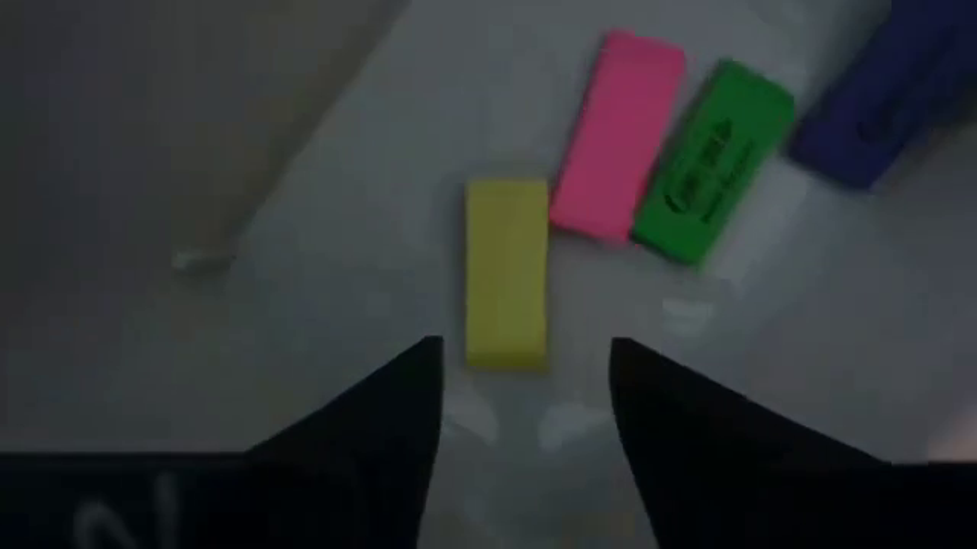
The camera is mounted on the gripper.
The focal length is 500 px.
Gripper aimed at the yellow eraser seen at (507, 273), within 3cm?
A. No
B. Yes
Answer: B
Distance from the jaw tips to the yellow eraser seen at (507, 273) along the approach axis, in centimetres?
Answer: 2.0cm
